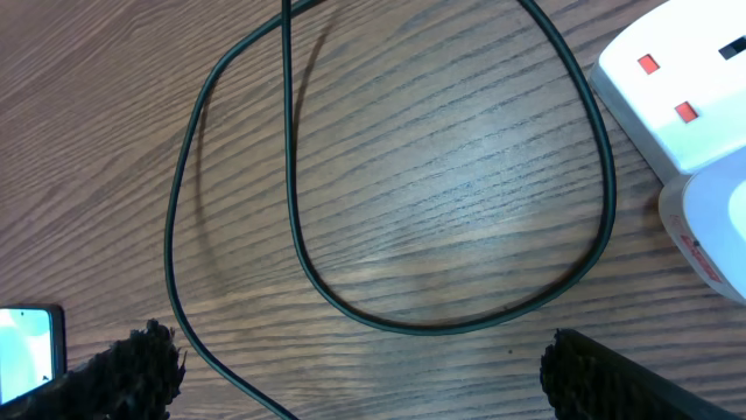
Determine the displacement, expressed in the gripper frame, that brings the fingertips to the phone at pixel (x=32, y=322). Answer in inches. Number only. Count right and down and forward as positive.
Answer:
[-10.6, 5.3, 6.3]
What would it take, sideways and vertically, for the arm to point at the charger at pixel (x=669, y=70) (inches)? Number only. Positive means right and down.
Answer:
[4.3, -2.4]
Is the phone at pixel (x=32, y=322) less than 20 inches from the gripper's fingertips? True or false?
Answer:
True
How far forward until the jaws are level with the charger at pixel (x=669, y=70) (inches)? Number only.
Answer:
3.0
